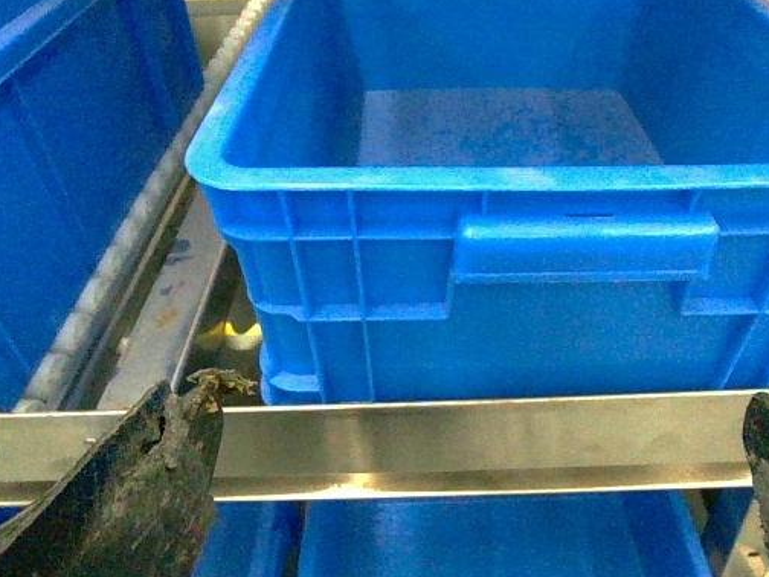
If we only count the gripper's forward direction, how far is the crate at (75, 78) from the fingertips?
Answer: About 34.4 centimeters, forward only.
Am I to the right of the crate at (75, 78), meaning I should slide left? (yes/no)
Answer: yes
